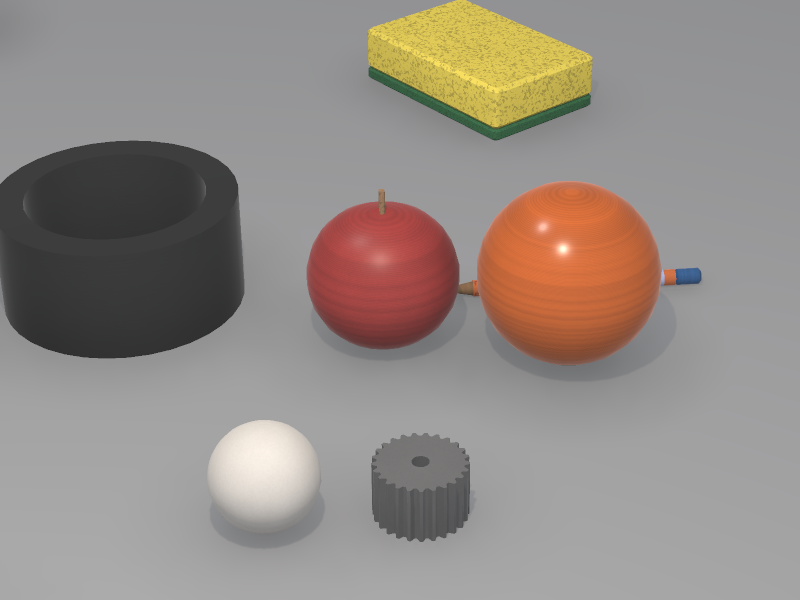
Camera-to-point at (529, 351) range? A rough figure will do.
I'd say 69 centimeters.
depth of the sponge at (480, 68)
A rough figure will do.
I'd say 90 centimeters.
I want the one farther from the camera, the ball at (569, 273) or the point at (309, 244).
The point at (309, 244) is further away.
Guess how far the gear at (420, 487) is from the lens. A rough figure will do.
Maybe 61 centimeters.
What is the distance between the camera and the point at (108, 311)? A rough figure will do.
The depth is 71 centimeters.
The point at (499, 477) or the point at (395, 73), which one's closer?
The point at (499, 477) is in front.
